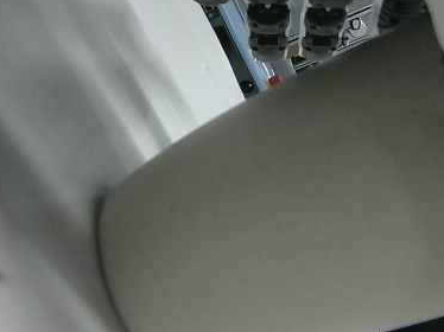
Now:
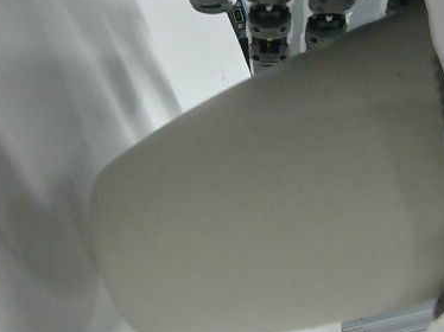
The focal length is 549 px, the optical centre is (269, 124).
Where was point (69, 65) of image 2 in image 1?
[81, 71]
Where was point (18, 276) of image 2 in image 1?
[77, 288]
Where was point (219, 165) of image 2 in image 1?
[276, 152]
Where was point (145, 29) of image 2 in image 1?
[136, 27]
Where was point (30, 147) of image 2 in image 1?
[63, 157]
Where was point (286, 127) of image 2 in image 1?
[341, 106]
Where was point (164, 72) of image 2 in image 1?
[160, 70]
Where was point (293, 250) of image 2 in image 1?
[362, 226]
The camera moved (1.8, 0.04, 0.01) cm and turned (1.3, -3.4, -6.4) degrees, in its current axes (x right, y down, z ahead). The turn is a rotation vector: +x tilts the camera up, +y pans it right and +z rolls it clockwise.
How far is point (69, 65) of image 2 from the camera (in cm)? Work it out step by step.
Match in image 1: (81, 71)
Lens distortion: small
Without the rotation = (81, 71) rotated by (-1.3, 3.4, 6.4) degrees = (123, 66)
Shift in x = 123 - 69 = 54 px
Pixels from centre = 123 - 269 = -146 px
Depth = (focal length × move right - pixels from centre × move ahead) / shift = (549 × 1.8 - (-146) × 0.01) / 54 = (988.2 - (-1.46)) / 54 = 989.66 / 54 = 18.3 cm
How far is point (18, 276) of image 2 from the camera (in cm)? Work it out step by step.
Match in image 1: (77, 288)
Lens distortion: small
Without the rotation = (77, 288) rotated by (-1.3, 3.4, 6.4) degrees = (94, 278)
Shift in x = 94 - 18 = 76 px
Pixels from centre = 94 - 269 = -175 px
Depth = (focal length × move right - pixels from centre × move ahead) / shift = (549 × 1.8 - (-175) × 0.01) / 76 = (988.2 - (-1.75)) / 76 = 989.95 / 76 = 13.0 cm
